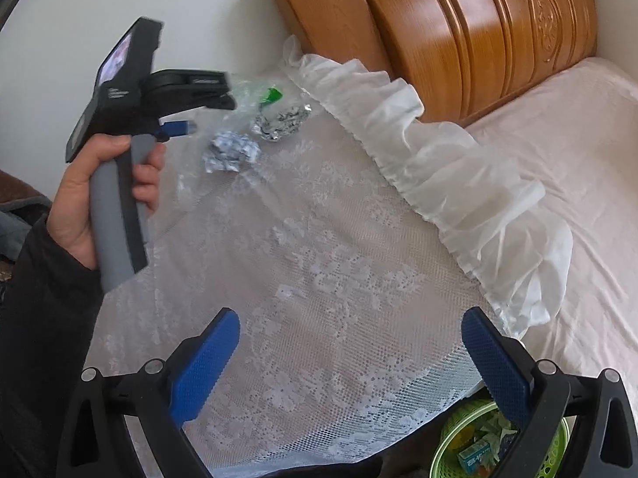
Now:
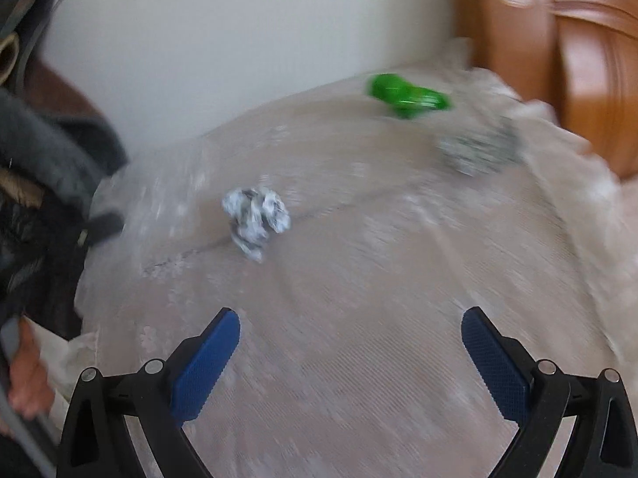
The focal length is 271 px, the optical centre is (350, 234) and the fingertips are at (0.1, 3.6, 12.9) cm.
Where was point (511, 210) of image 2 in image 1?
[314, 151]
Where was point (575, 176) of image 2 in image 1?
[373, 102]
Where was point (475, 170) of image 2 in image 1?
[281, 135]
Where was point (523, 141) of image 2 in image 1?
[330, 97]
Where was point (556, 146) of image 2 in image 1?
[359, 88]
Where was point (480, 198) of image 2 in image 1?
[289, 154]
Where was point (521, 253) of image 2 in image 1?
[324, 178]
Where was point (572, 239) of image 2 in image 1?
[368, 151]
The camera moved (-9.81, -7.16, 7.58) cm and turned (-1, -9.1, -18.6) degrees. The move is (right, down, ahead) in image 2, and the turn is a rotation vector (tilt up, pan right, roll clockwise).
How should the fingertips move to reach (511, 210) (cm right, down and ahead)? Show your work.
In image 1: (314, 151)
Lens distortion: too large to triangulate
Estimated depth ~ 19.5 cm
Right of the camera ~ 13.3 cm
Down from the camera ~ -2.0 cm
Offset = (right, down, depth) - fingertips = (13.3, -2.0, 19.5) - (0.1, 3.6, 12.9) = (13.2, -5.6, 6.6) cm
Would closing now pinch that exact spot? no
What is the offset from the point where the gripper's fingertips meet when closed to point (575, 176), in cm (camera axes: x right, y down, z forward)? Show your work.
In image 1: (373, 102)
Lens distortion: too large to triangulate
Estimated depth ~ 17.9 cm
Right of the camera ~ 20.7 cm
Down from the camera ~ -5.4 cm
Offset = (right, down, depth) - fingertips = (20.7, -5.4, 17.9) - (0.1, 3.6, 12.9) = (20.6, -9.0, 5.0) cm
Would closing now pinch that exact spot? no
